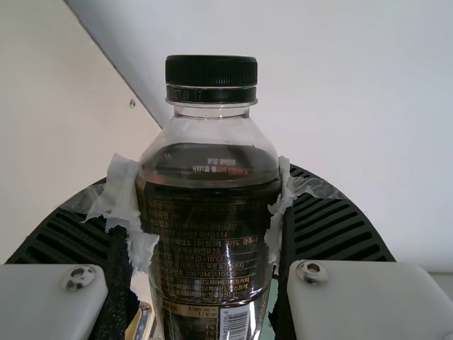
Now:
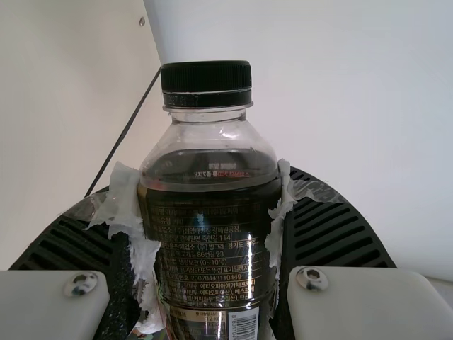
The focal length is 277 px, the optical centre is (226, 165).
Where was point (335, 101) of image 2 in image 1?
[338, 127]
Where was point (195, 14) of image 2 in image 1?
hidden
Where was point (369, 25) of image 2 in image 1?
[337, 50]
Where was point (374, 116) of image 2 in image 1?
[385, 130]
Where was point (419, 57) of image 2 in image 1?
[404, 63]
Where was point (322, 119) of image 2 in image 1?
[332, 146]
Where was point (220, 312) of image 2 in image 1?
moved
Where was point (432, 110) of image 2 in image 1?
[447, 107]
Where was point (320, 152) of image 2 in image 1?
[345, 178]
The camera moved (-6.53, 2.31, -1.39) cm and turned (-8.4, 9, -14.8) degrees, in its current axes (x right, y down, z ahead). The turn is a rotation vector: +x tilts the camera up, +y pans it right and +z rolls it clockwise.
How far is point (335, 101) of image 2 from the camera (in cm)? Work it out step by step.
Match in image 1: (338, 127)
Lens distortion: small
Corrected for the turn = (338, 127) rotated by (8.4, -9, 14.8) degrees = (303, 112)
Shift in x = 303 - 335 = -32 px
Pixels from centre = 303 - 226 = 77 px
Depth = (focal length * move right - pixels from centre * move ahead) / shift = (277 * (-6.53) - 77 * (-1.39)) / (-32) = (-1808.81 - (-107.03)) / (-32) = -1701.78 / (-32) = 53.2 cm
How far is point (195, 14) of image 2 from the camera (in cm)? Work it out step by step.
Match in image 1: hidden, so can't triangulate
Depth ~ 47.2 cm
